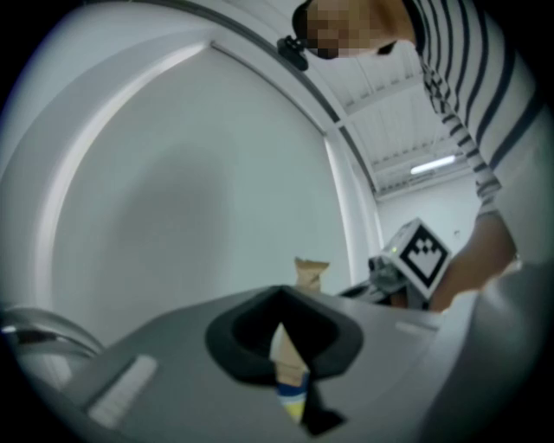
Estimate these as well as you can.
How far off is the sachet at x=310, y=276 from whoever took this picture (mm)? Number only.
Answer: 160
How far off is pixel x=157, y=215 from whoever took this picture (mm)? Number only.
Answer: 223
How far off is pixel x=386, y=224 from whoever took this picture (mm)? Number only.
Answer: 3120
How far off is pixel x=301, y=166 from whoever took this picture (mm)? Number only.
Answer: 765
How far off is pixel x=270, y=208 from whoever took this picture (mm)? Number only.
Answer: 486
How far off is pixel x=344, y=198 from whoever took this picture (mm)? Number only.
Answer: 1173
